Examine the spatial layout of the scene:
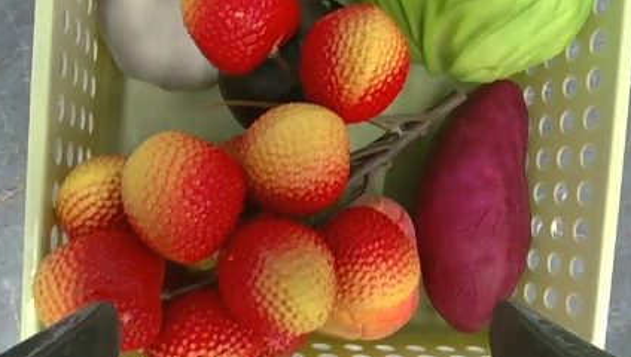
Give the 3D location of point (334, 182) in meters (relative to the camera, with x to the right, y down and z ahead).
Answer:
(0.006, 0.002, 0.205)

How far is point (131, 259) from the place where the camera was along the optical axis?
7.51 inches

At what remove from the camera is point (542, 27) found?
23.3 centimetres

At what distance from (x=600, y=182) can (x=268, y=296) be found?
0.143 metres

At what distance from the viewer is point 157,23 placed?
0.262 m

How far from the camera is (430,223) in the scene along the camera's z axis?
273 mm

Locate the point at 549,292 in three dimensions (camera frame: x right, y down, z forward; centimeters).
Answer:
(9.9, 4.8, 26.9)

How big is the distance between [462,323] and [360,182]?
0.261ft

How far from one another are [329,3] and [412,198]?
99mm

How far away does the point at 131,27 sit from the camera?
0.262 m

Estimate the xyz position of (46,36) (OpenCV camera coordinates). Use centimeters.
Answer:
(-8.5, -4.4, 20.6)

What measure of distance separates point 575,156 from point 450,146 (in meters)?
0.051

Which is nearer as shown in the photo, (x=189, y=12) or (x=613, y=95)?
(x=189, y=12)

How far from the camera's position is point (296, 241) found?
19.0 centimetres

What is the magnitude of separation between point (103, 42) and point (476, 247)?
0.579 ft

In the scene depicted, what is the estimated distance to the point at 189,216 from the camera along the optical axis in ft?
0.605

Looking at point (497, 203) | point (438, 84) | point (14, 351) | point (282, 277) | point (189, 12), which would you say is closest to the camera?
point (14, 351)

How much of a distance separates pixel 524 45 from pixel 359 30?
0.228 feet

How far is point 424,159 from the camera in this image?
1.020 ft

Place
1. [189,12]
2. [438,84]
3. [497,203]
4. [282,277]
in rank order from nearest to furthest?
[282,277], [189,12], [497,203], [438,84]

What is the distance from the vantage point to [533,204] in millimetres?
289

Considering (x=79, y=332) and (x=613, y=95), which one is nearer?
(x=79, y=332)

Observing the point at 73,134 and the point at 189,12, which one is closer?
the point at 189,12
